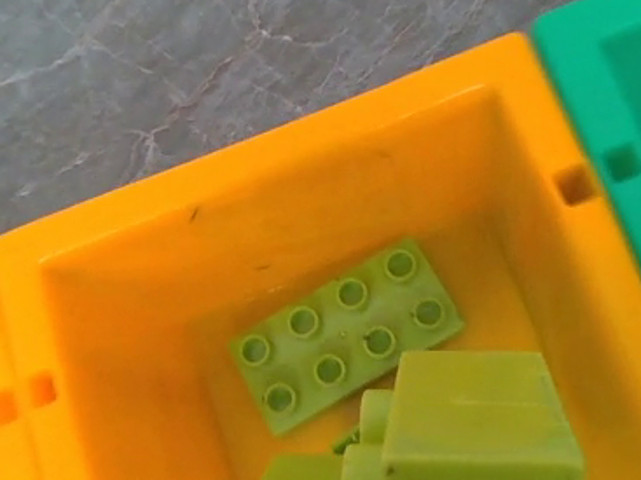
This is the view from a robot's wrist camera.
- What is the depth value of the point at [318, 103]?
- 9.1 inches.
- What is the depth value of the point at [530, 203]?
- 5.6 inches.
- What is the depth value of the point at [37, 426]?
- 5.3 inches.
- What is the depth value of the point at [640, 290]?
- 4.7 inches.
